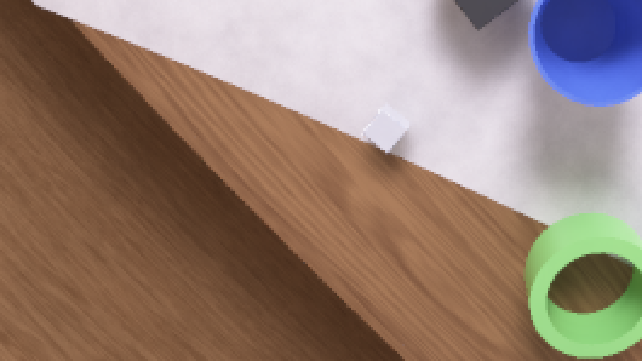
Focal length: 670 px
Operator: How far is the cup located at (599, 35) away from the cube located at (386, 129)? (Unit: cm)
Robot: 16.3 centimeters
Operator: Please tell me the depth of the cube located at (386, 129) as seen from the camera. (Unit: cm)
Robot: 45.9 centimeters
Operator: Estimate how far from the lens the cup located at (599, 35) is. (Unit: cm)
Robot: 42.5 centimeters
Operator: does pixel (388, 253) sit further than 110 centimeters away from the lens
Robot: No
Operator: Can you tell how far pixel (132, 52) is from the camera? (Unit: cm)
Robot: 50.5 centimeters
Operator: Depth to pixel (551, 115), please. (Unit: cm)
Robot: 45.4 centimeters
